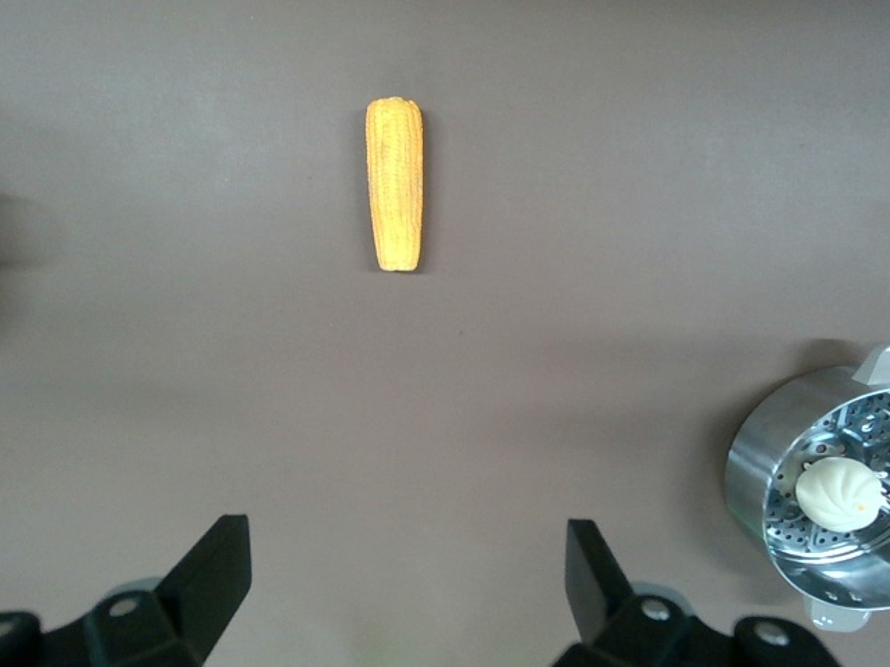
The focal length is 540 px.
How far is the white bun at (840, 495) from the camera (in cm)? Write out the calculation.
True size: about 7.7 cm
Endpoints: (840, 457), (840, 532)
Apparent size = 532 - 457 = 75 px
Distance from the camera = focal length * true size / apparent size = 540 * 7.7 / 75 = 55.4 cm
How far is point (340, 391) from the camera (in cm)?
57.1
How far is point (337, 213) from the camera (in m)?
0.531
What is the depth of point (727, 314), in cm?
55.5
